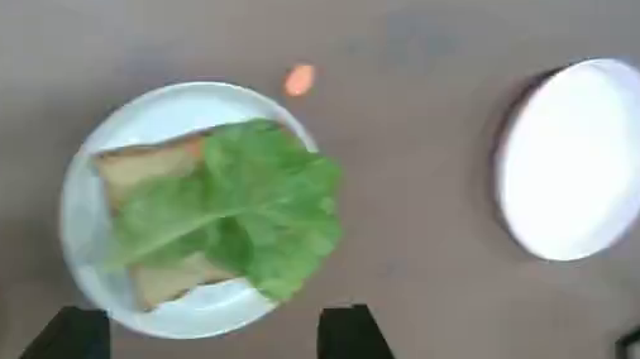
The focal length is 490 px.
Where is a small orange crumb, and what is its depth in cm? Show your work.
Location: (299, 79)
Edge pixels: (299, 65), (299, 96)
Apparent size = 96 - 65 = 31 px
Real size: about 2.3 cm
Depth = focal length * real size / apparent size = 490 * 2.3 / 31 = 36.4 cm
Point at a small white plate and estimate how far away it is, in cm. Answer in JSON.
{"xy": [87, 234], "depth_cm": 32.3}
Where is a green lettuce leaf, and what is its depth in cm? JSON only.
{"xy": [234, 199], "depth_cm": 32.0}
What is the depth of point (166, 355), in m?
0.37
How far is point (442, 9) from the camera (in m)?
0.39
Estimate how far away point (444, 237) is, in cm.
42.8
